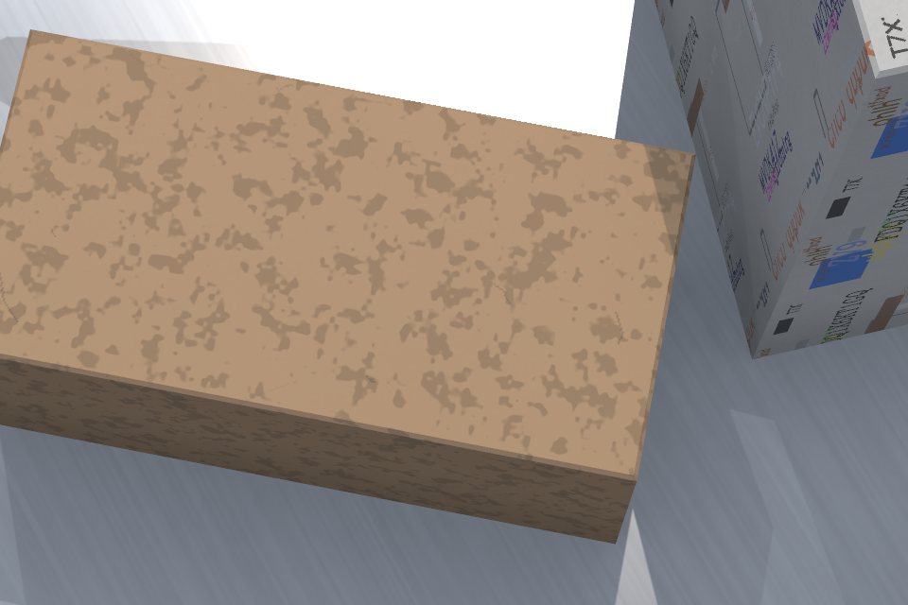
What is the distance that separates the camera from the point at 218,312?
1.713 feet

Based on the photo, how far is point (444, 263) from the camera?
0.525m

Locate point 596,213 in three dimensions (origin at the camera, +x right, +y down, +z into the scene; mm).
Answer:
(27, -17, 528)

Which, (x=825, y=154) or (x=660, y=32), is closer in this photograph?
(x=825, y=154)

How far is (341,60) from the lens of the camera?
0.603 m

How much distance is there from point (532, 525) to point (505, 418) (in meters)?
0.060

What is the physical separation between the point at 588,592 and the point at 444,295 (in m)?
0.083

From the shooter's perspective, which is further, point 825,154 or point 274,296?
point 274,296

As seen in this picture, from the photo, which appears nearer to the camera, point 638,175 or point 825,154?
point 825,154

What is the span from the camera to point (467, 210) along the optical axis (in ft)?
1.733

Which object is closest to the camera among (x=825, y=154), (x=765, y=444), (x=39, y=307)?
(x=825, y=154)

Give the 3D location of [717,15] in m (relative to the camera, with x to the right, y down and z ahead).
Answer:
(0.051, -0.055, 0.538)

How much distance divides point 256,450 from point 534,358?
67 millimetres

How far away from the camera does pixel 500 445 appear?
1.692 ft

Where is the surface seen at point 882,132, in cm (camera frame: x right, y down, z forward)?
(6.9, -2.7, 45.1)

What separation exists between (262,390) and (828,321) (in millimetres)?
123

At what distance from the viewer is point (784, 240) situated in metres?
0.521

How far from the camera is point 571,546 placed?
1.884 feet

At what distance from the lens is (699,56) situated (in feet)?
1.861

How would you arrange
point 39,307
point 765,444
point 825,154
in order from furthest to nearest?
point 765,444
point 39,307
point 825,154

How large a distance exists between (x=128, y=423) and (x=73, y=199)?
0.166ft

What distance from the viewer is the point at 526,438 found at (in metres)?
0.516
